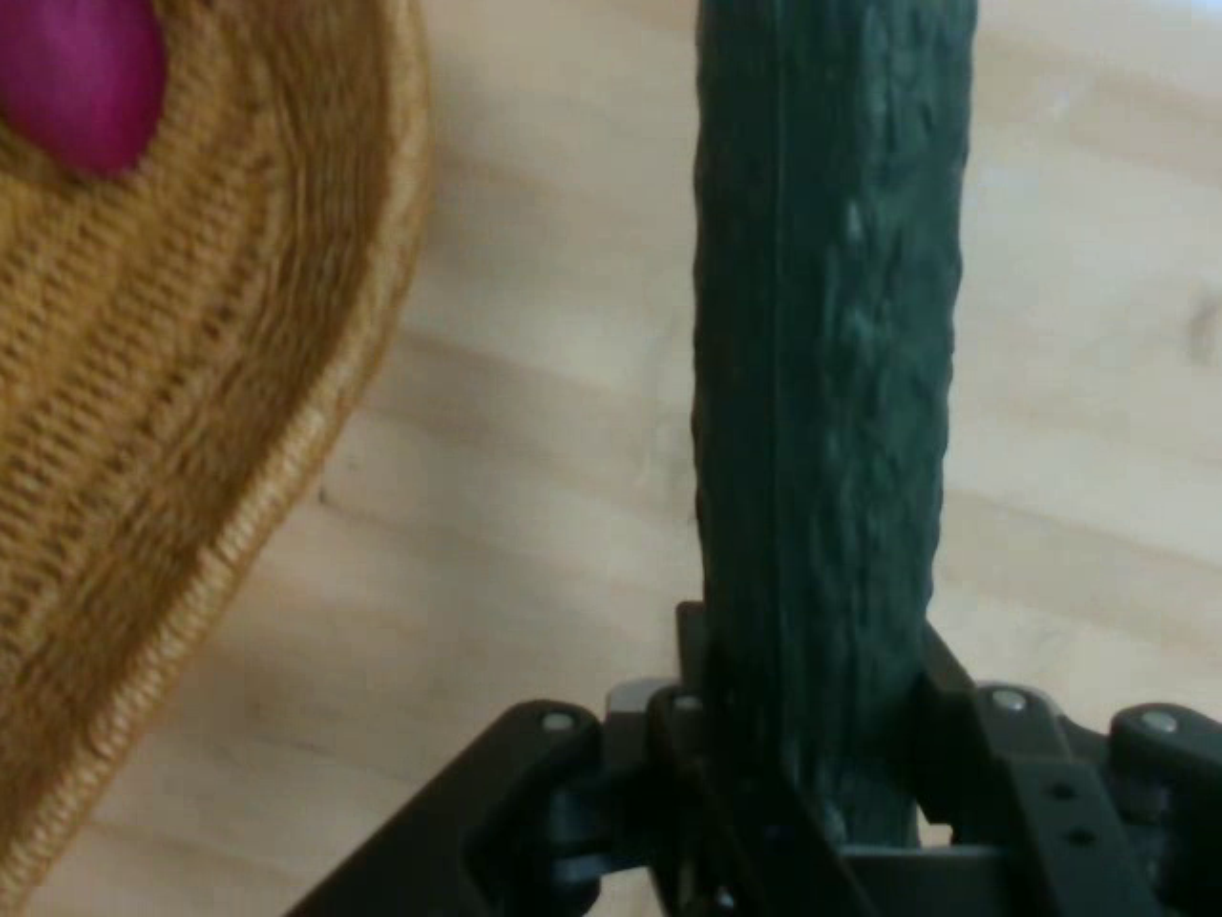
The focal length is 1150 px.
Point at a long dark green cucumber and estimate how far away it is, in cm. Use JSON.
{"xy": [831, 381], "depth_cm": 13.3}
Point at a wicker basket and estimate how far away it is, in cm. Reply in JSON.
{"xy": [170, 480], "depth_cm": 28.4}
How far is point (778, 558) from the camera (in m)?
0.141
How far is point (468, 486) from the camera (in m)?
0.296
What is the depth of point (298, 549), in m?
0.294
